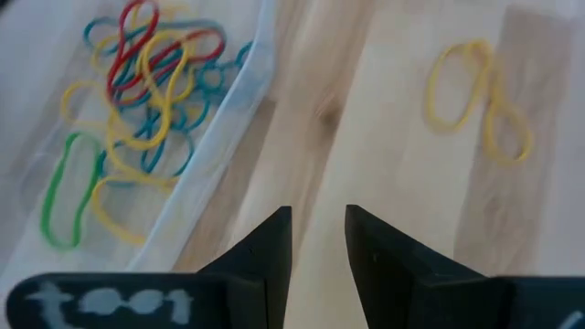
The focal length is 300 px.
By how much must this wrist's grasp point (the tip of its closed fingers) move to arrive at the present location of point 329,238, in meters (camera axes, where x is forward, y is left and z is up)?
(0.073, -0.011, -0.025)

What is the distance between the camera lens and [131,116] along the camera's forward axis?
0.203m

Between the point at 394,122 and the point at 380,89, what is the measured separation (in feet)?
0.084

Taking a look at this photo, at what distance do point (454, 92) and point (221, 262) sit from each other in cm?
19.6

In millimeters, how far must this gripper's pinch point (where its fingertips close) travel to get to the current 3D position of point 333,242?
79

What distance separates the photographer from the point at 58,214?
0.630 feet

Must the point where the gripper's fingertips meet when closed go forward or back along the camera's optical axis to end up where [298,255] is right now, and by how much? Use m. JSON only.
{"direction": "forward", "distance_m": 0.072}

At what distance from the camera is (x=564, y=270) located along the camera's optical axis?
172mm

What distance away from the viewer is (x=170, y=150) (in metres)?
0.199

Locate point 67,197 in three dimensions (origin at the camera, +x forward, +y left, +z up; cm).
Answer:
(19.4, 15.1, -2.0)

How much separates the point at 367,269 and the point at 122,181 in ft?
0.577

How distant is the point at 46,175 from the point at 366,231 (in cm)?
22.1

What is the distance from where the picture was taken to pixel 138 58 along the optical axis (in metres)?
0.202

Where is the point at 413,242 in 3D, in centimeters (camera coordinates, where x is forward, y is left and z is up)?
(7.4, -3.0, -1.9)

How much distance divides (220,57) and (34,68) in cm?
13.9

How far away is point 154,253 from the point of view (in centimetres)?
18.5

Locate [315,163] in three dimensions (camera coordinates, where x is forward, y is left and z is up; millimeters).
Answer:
(193, -14, 3)

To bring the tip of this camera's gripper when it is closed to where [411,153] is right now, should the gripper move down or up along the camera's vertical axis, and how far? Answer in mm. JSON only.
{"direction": "up", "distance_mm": 29}

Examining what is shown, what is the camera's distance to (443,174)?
7.38 inches

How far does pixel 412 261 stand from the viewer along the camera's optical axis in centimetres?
6.5

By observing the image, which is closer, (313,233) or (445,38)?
(313,233)

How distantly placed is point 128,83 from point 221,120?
0.219 feet

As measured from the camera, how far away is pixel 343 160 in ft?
0.631
